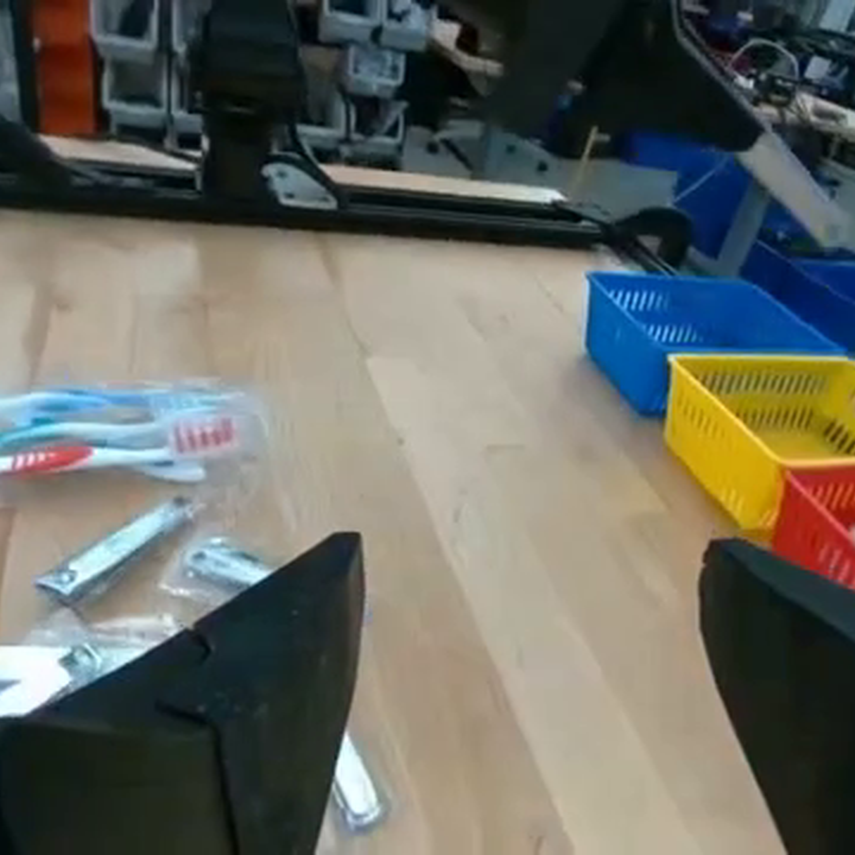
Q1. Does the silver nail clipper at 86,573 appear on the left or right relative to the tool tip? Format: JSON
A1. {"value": "left"}

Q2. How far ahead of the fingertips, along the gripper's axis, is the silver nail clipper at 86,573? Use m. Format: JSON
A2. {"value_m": 0.162}

